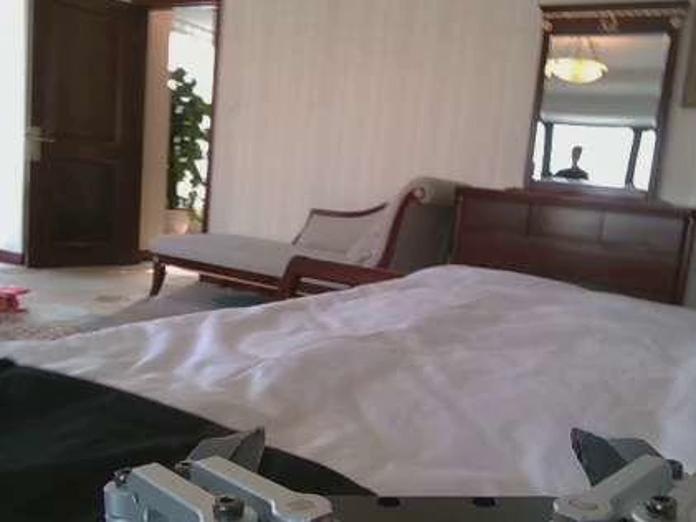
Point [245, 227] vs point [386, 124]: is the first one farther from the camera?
yes
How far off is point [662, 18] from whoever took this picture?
3.18m
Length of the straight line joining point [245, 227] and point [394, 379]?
4.12m
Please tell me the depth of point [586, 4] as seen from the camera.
3.35m
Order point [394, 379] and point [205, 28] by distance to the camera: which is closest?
point [394, 379]
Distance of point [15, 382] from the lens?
0.50m
